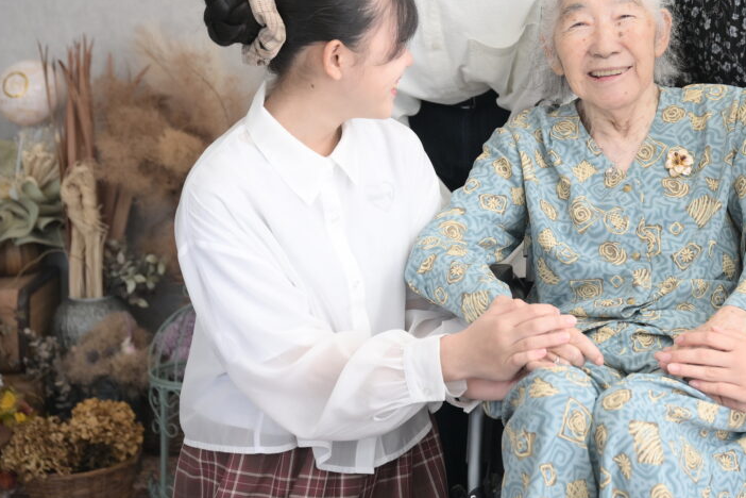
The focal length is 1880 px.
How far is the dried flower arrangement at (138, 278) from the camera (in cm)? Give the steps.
Opposite edges: (104, 247), (166, 272)
Physical span ≈ 14.5 cm
Apparent span = √((166 - 104)² + (272 - 247)²) = 67 px
Distance from the camera = focal length · physical span / apparent span = 1880 · 14.5 / 67 = 406.9 cm
